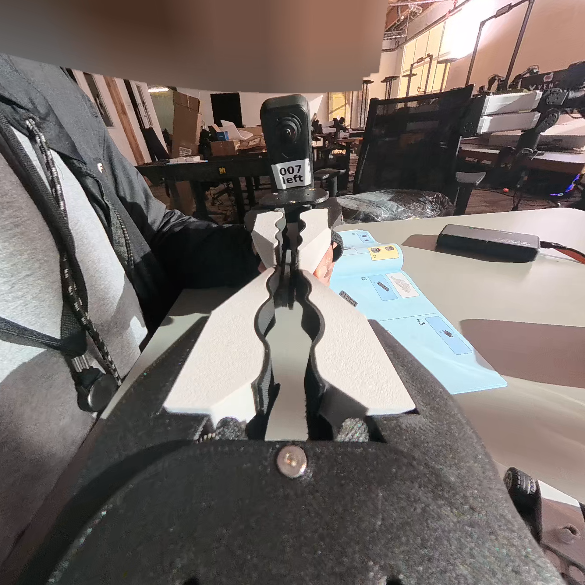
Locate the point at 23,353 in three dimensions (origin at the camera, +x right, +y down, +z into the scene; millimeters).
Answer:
(-178, 40, 162)

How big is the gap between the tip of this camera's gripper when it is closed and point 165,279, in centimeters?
27.0

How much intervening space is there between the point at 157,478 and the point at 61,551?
0.016 m

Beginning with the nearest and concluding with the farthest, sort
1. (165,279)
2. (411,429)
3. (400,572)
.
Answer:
(400,572), (411,429), (165,279)

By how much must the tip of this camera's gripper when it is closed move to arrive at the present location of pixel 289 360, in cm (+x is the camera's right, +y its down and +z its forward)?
(-0.2, 8.4, 9.6)

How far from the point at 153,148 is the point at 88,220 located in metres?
3.001

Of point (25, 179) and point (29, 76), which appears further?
point (29, 76)

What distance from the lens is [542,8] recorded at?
336.6 centimetres

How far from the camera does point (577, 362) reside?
220mm

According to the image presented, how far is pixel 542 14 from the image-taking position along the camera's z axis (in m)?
3.369

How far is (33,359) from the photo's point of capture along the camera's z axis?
0.550 ft

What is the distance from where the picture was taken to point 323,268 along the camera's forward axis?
0.708ft

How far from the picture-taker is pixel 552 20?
327.0cm

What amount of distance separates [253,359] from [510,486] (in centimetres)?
17.7

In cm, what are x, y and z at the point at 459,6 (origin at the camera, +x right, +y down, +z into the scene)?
(309.8, -531.0, 455.7)

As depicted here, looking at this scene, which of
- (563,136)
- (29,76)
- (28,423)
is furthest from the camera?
(563,136)

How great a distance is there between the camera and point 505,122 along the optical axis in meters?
0.920

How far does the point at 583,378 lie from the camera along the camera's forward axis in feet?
0.681

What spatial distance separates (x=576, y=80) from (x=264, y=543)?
1.475 m

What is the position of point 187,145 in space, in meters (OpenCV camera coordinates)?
(-0.960, -1.347, 2.245)

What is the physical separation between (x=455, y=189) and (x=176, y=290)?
125.6cm

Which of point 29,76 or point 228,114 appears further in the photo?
point 228,114

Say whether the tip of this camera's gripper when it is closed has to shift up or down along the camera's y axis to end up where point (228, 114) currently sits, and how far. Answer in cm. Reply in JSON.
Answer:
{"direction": "up", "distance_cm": 252.0}

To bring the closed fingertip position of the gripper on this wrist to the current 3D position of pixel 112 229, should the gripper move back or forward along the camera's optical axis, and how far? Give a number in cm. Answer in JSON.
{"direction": "forward", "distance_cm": 11.1}

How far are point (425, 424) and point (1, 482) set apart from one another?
0.236m

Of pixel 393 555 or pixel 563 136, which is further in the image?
pixel 563 136

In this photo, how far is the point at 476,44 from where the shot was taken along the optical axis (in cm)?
351.3
